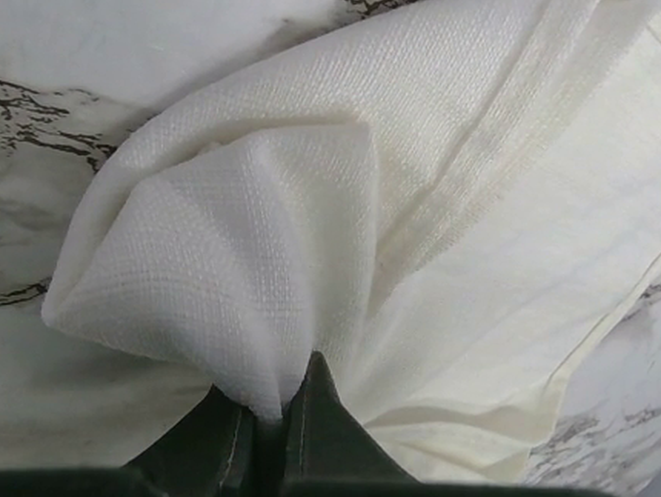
Which direction, left or right, aligns the end effector with the cloth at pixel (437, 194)?
Right
How much reach is still needed along the approach axis to get level with the cloth?
1.3 inches
